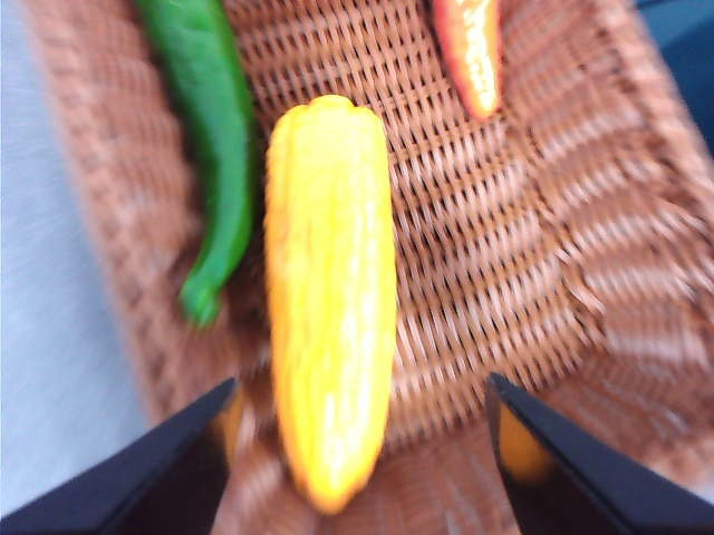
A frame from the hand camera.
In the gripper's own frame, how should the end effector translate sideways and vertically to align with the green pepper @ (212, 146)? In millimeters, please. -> Left 60 millimeters, then up 46 millimeters
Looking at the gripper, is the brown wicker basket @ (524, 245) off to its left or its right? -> Right
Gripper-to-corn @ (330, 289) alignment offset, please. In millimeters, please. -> Left 12 millimeters, then up 7 millimeters
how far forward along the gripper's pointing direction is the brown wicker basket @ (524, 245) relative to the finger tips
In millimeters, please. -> 103 millimeters
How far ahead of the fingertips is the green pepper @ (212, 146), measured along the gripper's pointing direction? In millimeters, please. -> 96 millimeters
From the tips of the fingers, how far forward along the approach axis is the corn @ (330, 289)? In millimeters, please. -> 47 millimeters
